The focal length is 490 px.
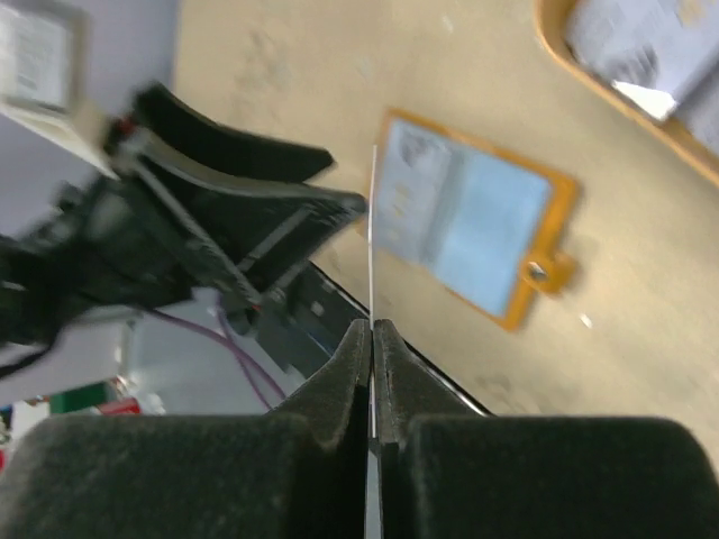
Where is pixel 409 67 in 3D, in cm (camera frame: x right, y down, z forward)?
(3.6, -14.5, 35.2)

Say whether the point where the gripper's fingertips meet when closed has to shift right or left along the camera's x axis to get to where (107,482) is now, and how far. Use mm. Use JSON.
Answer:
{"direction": "left", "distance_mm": 20}

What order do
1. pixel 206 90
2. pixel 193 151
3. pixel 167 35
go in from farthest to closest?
pixel 167 35
pixel 206 90
pixel 193 151

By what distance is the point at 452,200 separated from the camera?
327mm

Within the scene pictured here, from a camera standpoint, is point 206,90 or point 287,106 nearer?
point 287,106

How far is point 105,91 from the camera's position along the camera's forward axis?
0.639m

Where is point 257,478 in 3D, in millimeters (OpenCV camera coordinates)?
(-7, 14, 31)

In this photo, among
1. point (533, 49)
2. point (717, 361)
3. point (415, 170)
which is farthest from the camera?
point (415, 170)

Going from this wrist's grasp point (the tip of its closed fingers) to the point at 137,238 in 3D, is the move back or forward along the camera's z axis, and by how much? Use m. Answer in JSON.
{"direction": "forward", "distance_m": 0.105}

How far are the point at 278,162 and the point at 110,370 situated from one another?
86.8 centimetres

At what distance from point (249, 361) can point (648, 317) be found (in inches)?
16.97

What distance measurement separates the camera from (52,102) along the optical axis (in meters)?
0.212

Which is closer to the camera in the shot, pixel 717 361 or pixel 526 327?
pixel 717 361

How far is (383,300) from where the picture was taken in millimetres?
404

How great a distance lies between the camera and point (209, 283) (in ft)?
0.853

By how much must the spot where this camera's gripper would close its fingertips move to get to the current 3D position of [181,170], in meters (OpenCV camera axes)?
(-0.083, -0.062, 0.070)

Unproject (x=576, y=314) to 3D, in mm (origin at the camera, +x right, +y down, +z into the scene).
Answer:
(130, 27, 285)

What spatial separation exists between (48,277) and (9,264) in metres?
0.026

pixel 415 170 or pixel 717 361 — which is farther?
pixel 415 170

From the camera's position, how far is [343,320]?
1.451 feet

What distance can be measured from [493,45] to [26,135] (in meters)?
0.580

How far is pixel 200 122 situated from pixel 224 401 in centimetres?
43.4

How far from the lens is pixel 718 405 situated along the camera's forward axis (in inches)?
9.30

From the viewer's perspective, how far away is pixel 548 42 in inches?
9.26

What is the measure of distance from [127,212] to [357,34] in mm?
239

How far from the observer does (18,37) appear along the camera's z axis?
203 mm

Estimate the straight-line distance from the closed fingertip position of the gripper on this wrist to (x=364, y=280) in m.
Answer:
0.270
